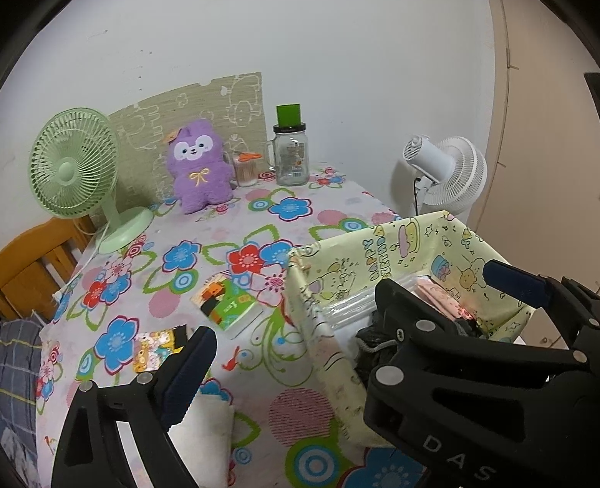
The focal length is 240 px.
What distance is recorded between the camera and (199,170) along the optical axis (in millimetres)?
453

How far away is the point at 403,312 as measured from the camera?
8.6 cm

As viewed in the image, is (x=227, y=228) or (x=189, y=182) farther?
(x=189, y=182)

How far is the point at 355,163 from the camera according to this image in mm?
723

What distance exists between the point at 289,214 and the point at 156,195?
40.0cm

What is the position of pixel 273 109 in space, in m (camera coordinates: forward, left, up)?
(0.549, 0.071, 0.354)

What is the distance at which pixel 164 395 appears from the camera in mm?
60

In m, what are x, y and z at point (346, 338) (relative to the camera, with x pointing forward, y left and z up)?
(0.216, -0.045, -0.092)

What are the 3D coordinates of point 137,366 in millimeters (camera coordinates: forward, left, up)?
(182, 175, -125)

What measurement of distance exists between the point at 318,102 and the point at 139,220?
1.799ft

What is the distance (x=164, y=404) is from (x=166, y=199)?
626 millimetres

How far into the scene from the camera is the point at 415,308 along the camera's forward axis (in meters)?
0.082

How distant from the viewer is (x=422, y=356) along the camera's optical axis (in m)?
0.058

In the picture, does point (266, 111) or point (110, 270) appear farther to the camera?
point (266, 111)

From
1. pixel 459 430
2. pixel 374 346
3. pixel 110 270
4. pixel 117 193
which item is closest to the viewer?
pixel 459 430

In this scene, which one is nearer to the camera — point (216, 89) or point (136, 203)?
point (216, 89)

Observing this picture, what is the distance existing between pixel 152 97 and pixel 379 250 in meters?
0.601

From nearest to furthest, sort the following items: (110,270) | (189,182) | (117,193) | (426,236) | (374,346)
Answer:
(374,346) < (426,236) < (110,270) < (189,182) < (117,193)

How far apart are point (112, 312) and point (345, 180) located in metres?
0.552

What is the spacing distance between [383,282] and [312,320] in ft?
0.179

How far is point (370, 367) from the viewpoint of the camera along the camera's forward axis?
0.166 metres

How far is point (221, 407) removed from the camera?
0.162m

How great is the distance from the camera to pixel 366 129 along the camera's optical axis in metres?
0.664
